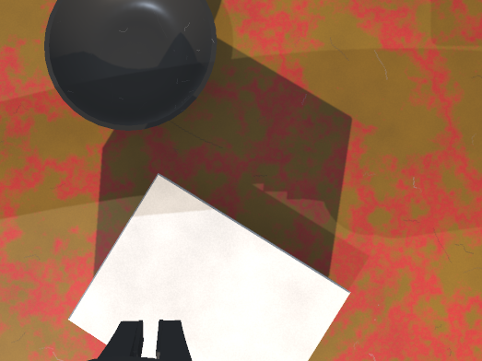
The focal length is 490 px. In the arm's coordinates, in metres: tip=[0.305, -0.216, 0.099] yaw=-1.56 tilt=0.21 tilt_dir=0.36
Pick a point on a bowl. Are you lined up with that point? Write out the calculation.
Bowl: pixel (130, 47)
Spot straight below the gripper: (177, 279)
Error right in the picture ≈ -0.031 m
Error up in the picture ≈ 0.141 m
Picture right, in the arm's axes = (cos(yaw), sin(yaw)) = (cos(-1.56), sin(-1.56)) = (0.011, -1.000)
Picture up, in the arm's axes = (-sin(yaw), cos(yaw)) = (1.000, 0.011)
Move = error right × picture right + error up × picture up = -0.031 × (0.011, -1.000) + 0.141 × (1.000, 0.011) = (0.141, 0.033) m
Goal = tip + move = (0.305, -0.216) + (0.141, 0.033) = (0.446, -0.183) m
Length of the move = √(0.141² + 0.033²) = 0.145 m
Lined up (within 0.02 m)? 0.145 ≥ 0.02, so no
